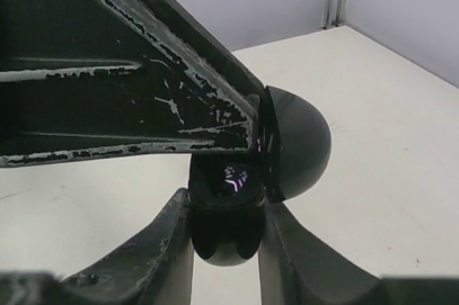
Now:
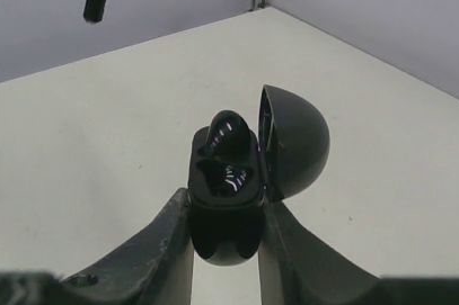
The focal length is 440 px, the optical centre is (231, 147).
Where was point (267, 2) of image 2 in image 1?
[341, 20]
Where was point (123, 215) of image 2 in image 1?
hidden
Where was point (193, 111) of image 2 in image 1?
hidden
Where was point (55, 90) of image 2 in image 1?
hidden
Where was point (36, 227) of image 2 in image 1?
[99, 239]
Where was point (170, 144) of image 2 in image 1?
hidden
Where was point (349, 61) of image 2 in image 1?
[425, 87]
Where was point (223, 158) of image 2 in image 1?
moved
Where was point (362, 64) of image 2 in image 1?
[440, 92]
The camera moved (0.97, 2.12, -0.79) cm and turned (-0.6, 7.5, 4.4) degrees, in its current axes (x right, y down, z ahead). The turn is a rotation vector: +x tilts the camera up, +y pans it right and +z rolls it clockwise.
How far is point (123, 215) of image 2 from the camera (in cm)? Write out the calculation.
In image 1: hidden, so can't triangulate
Depth ~ 44.3 cm
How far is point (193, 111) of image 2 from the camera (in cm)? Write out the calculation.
In image 1: hidden, so can't triangulate
Depth ~ 58.6 cm
